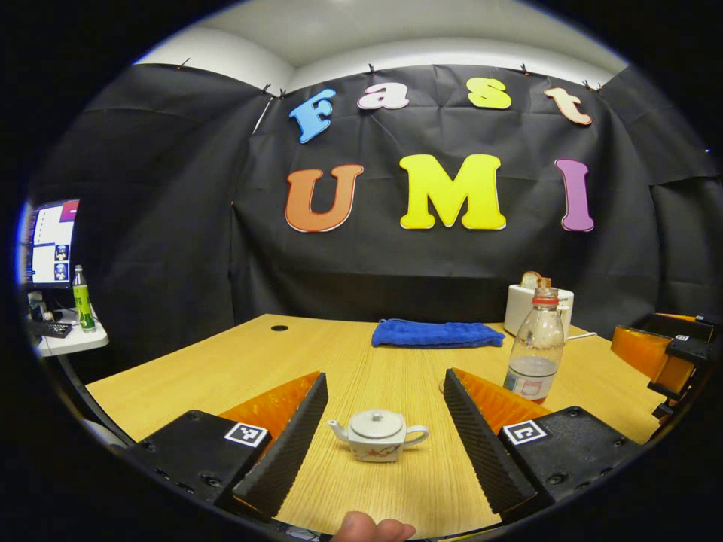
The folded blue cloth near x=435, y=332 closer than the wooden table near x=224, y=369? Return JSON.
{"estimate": false}

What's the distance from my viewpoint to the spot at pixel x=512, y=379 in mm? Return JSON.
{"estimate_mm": 192}

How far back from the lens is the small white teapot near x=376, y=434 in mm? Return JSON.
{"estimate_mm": 160}

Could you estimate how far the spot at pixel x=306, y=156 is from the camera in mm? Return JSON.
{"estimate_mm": 864}

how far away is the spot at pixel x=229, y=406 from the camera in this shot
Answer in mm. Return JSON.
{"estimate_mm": 257}

